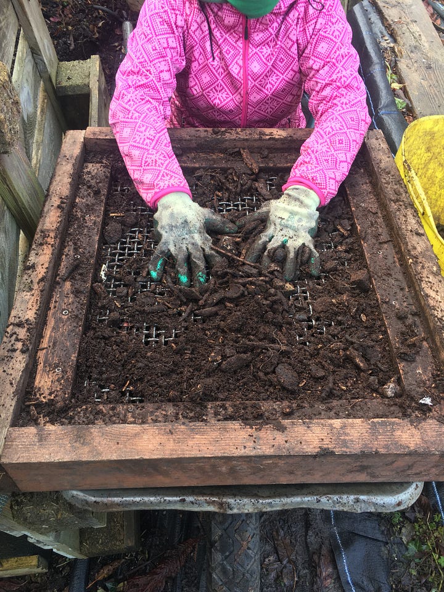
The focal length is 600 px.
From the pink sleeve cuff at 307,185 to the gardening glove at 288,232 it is eleven centimetres.
